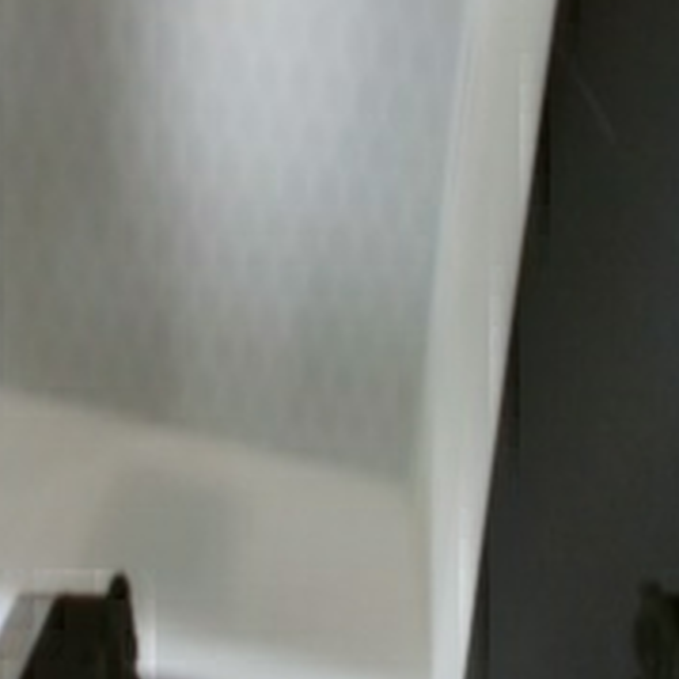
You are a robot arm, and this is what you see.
<question>What's the z-distance of point (593, 601) from the camera, in cm?</question>
<answer>14.3</answer>
<question>In this picture, how far from the camera is point (206, 343), in cm?</question>
<answer>13.1</answer>
<question>Let me know whether point (453, 403) is farther from the camera than 10 centimetres. Answer yes or no.</question>
<answer>yes</answer>
